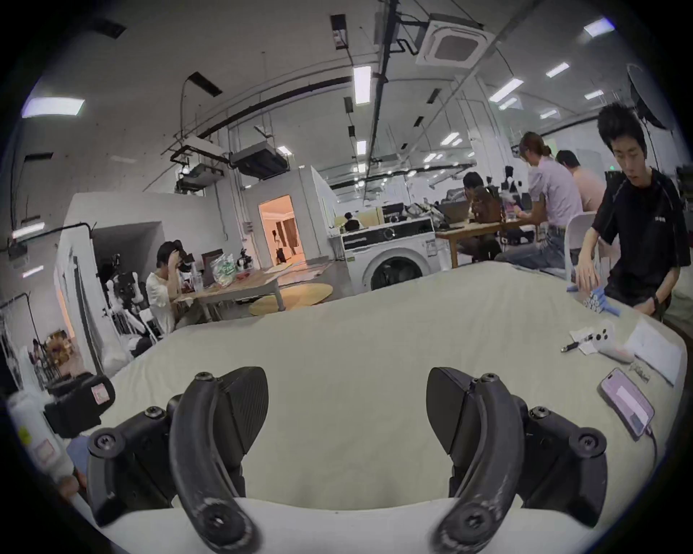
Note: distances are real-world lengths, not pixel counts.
1. How much is the distance from point (180, 233) to point (264, 122)?
13.9 ft
2. How much is the distance from point (373, 181) to point (387, 102)?
10.1 ft
3. How much is the distance from point (224, 187) to point (335, 208)?
13.0 ft
4. How far off is point (387, 102) from whoever took this picture?
17.3 ft
5. From where this photo was taken, how far away is point (180, 233)?
13.0 ft
6. For this image, determine the depth of point (264, 122).
16.3 ft
7. depth from camera for point (373, 181)
23.4 ft
